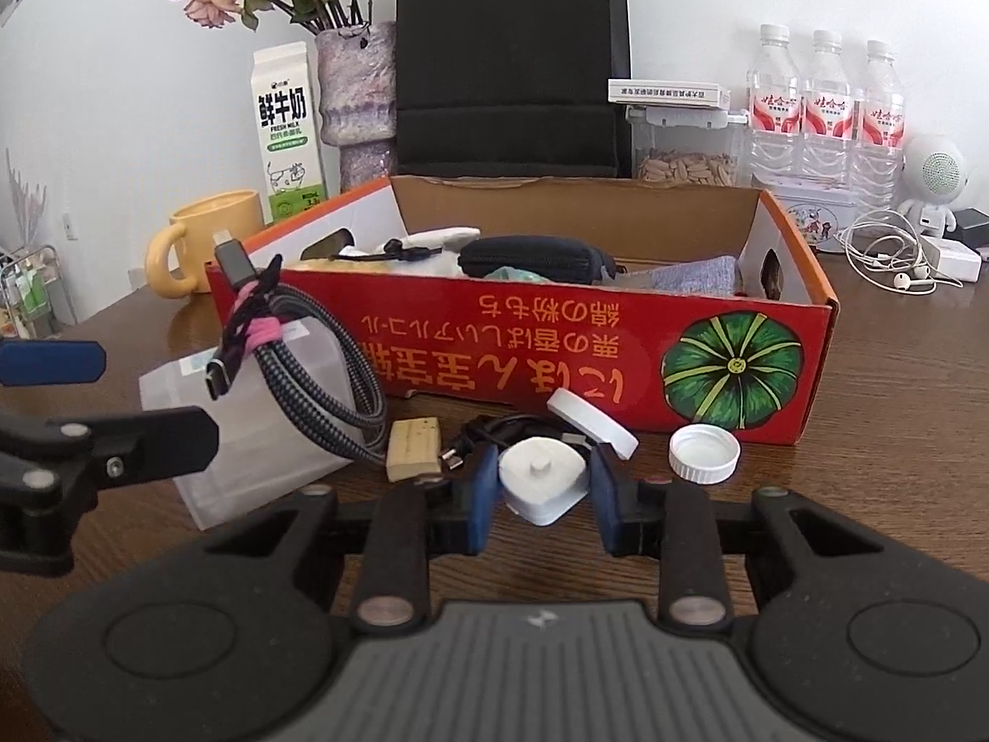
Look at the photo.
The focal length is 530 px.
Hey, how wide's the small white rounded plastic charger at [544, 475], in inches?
0.9 inches
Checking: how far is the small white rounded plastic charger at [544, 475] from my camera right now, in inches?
5.1 inches
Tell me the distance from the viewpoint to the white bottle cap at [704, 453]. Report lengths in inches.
8.3 inches
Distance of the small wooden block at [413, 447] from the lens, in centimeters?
21.5 centimeters
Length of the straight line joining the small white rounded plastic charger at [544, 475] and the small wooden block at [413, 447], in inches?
4.0 inches
